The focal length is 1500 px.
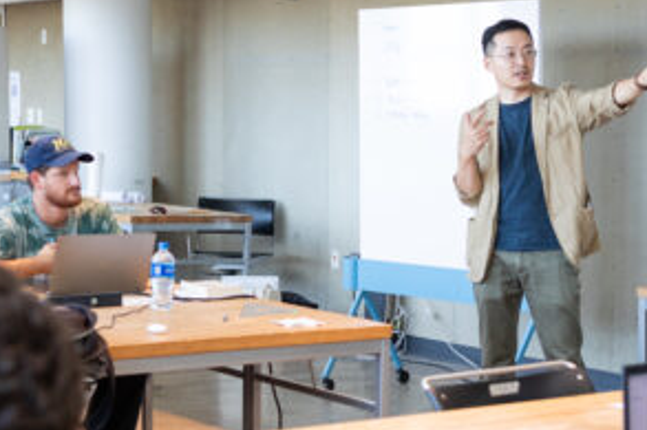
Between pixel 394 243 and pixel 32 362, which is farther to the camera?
pixel 394 243

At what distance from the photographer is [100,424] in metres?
4.30

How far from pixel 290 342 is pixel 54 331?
11.5ft

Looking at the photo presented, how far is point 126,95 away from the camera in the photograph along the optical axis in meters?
10.3

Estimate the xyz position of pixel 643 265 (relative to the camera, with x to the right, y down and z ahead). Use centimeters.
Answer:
(162, 26, 758)

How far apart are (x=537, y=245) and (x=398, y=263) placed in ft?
6.11

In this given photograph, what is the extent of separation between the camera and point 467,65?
24.1 ft

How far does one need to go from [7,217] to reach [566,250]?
2.17 meters

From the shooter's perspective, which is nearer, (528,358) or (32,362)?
(32,362)

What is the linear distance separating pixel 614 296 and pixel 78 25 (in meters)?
4.43

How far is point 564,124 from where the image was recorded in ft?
19.8

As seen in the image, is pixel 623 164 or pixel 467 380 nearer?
pixel 467 380

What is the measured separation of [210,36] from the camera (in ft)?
36.4

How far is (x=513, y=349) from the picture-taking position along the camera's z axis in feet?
20.1

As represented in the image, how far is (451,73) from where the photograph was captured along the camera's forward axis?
7439mm

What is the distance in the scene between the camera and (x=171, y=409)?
24.4ft

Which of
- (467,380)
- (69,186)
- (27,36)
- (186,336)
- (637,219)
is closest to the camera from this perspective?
(467,380)

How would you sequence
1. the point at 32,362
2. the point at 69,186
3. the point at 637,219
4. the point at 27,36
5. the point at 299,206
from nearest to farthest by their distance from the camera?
the point at 32,362 → the point at 69,186 → the point at 637,219 → the point at 299,206 → the point at 27,36

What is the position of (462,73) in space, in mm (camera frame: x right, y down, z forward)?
(684, -695, 7376)

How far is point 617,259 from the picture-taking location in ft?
25.3

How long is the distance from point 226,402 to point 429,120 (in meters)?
1.76

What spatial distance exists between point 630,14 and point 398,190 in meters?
1.47

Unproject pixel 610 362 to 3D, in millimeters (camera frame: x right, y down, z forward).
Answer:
(1496, 771, 7793)
